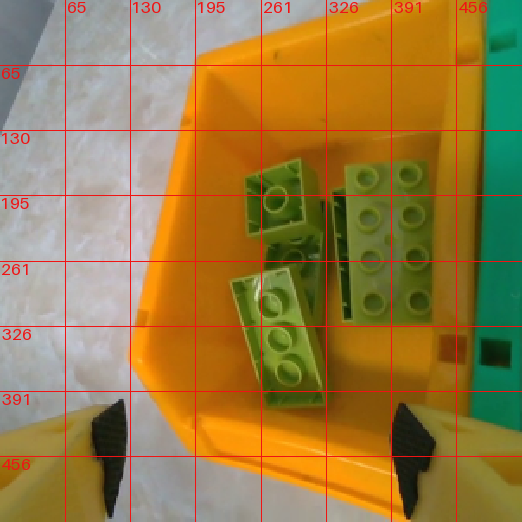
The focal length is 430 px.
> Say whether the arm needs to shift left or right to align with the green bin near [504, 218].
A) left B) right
B
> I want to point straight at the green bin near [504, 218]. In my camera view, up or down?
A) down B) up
B
